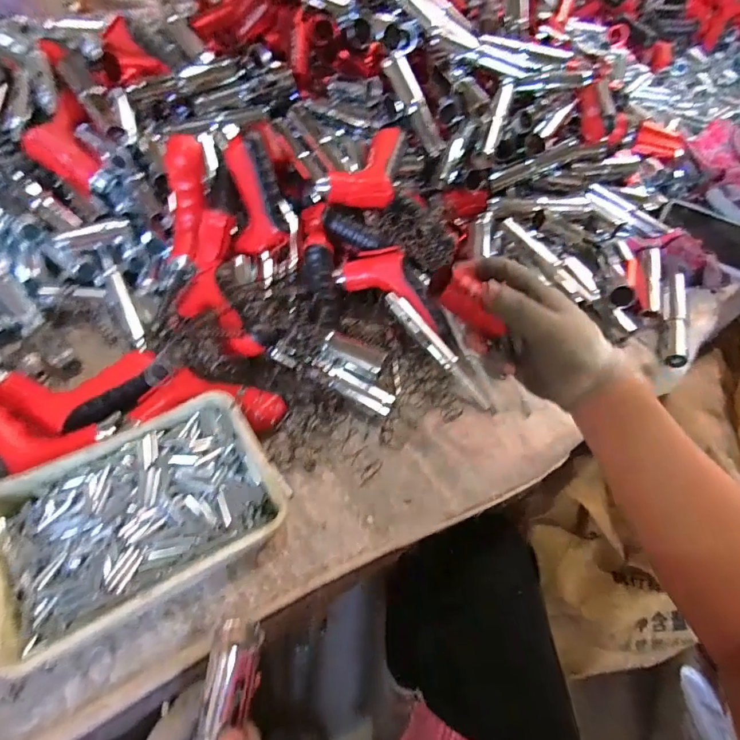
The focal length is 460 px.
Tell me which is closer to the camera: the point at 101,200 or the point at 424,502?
the point at 424,502

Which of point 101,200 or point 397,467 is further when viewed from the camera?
point 101,200

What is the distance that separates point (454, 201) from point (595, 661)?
63.0 cm

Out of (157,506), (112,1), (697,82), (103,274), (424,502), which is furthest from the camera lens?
(112,1)

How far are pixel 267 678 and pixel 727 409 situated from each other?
32.29 inches

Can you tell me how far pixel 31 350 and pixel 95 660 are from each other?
29.0cm

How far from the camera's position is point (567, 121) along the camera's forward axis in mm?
647

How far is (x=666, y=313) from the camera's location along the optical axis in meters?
0.56

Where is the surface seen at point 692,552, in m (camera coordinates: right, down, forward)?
(0.223, 0.127, 0.317)

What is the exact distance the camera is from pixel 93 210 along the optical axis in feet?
1.68

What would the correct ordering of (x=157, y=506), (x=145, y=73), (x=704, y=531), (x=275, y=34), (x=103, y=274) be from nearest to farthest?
(x=704, y=531), (x=157, y=506), (x=103, y=274), (x=145, y=73), (x=275, y=34)

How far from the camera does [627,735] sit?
2.572 feet

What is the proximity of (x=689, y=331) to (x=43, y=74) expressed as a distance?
791 millimetres

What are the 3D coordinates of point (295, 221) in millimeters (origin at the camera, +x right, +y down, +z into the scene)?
(-89, -176, 543)

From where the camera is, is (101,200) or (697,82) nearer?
(101,200)

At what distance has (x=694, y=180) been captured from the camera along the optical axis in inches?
28.28

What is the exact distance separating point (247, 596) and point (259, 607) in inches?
0.48

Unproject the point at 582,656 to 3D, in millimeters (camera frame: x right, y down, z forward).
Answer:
(275, 371, 591)

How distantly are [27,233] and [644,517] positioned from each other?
643 mm

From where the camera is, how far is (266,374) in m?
0.46

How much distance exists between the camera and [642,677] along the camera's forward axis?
77.9 centimetres

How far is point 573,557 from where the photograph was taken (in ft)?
1.91

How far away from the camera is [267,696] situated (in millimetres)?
770
